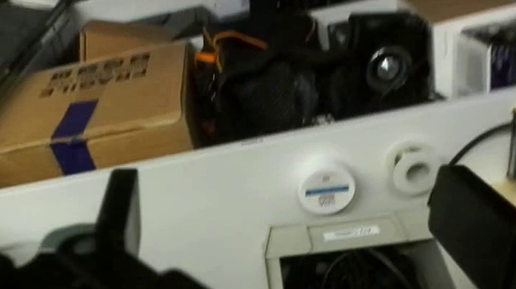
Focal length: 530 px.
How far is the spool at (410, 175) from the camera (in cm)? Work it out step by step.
Physical span: about 6.4 cm
Edge pixels: (400, 194), (426, 146)
Span in the image = sqrt((426 - 400)^2 + (194 - 146)^2) = 55 px
Distance = focal length * physical span / span in the image = 530 * 6.4 / 55 = 61.7 cm
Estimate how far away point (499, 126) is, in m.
0.595
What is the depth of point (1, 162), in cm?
75.9
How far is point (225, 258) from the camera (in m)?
0.691
